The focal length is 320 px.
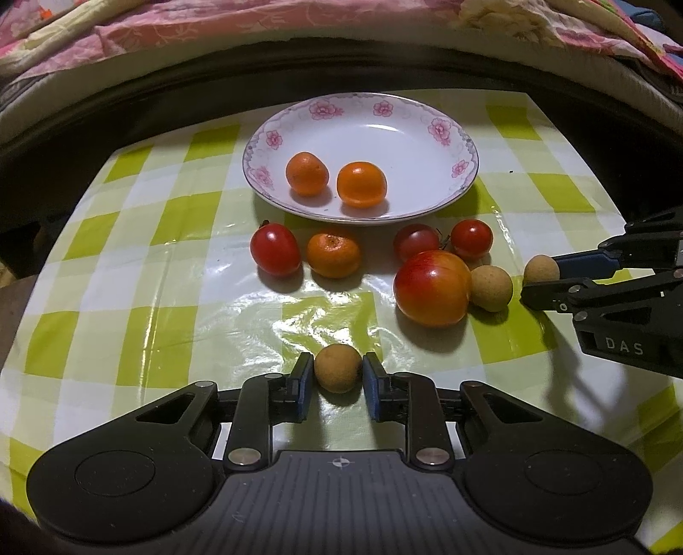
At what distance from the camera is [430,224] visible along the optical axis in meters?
0.22

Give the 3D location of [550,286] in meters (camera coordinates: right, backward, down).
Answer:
(0.122, -0.157, -0.001)

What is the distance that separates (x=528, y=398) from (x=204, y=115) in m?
0.42

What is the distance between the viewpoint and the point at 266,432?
71 millimetres

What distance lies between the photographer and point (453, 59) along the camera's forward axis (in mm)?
282

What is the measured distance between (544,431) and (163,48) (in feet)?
1.42

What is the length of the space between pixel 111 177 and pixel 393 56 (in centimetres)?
35.4

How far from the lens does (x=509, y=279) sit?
17.4 centimetres

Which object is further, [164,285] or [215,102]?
[215,102]

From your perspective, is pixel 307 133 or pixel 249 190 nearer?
pixel 249 190

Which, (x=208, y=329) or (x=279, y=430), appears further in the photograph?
(x=208, y=329)

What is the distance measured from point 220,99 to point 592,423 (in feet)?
1.49

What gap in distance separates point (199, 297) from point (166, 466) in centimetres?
16.0

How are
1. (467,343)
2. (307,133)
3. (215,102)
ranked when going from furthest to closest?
(215,102), (307,133), (467,343)

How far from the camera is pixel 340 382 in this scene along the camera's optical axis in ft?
0.47

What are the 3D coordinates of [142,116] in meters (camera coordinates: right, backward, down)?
(-0.250, -0.303, -0.215)

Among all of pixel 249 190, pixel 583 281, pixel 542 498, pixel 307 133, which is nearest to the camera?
pixel 542 498

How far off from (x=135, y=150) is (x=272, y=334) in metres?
0.32

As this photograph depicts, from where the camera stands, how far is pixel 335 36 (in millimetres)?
262

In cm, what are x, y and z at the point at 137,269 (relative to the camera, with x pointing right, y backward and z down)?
(-15.8, -21.2, -1.4)

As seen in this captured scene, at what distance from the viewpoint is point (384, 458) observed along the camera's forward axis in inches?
2.43

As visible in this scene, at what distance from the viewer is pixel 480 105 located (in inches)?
12.02

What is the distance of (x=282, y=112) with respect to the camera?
0.869 ft
